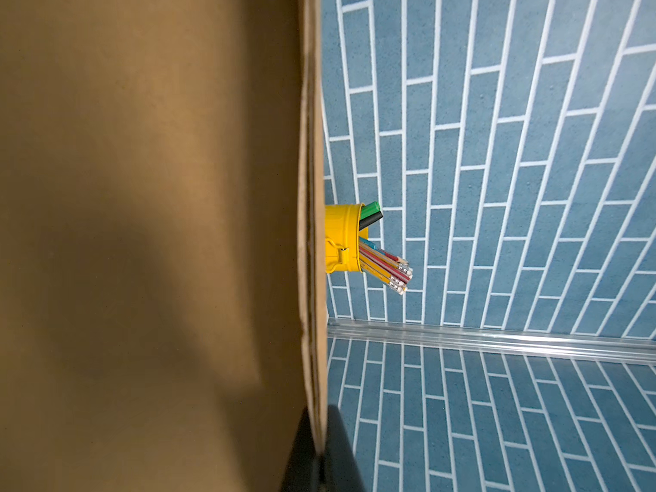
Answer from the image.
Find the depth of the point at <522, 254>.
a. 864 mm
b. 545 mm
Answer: b.
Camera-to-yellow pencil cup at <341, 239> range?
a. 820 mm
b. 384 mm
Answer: b.
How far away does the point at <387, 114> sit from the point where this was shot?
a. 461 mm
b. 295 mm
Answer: a.
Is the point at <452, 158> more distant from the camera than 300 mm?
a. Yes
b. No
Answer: a.
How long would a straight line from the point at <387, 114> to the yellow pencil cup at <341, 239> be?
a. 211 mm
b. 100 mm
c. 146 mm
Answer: a.
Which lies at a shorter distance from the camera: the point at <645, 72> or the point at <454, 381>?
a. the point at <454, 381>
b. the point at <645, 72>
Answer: b.
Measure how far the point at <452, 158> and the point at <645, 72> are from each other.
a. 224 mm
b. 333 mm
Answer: a.
